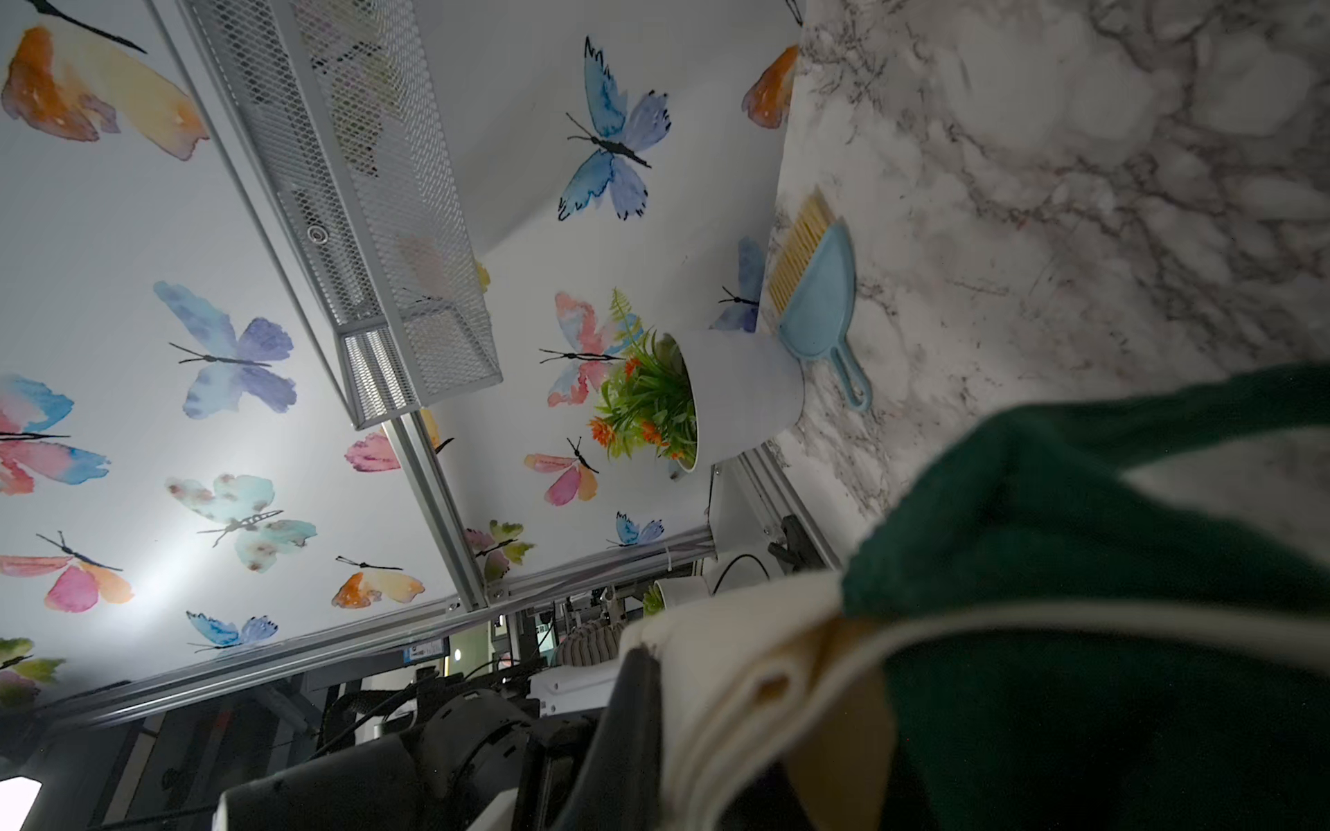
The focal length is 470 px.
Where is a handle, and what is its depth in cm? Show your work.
Pixel: (842, 359)
Opposite edges: (837, 343), (866, 410)
Apparent size = √((866 - 837)² + (410 - 343)²) = 73 px
Real size ≈ 5.4 cm
Depth = focal length · real size / apparent size = 470 · 5.4 / 73 = 34.8 cm
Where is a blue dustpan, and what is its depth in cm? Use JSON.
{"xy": [814, 321], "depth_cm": 39.3}
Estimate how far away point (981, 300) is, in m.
0.252
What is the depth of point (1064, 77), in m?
0.198
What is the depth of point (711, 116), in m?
0.441
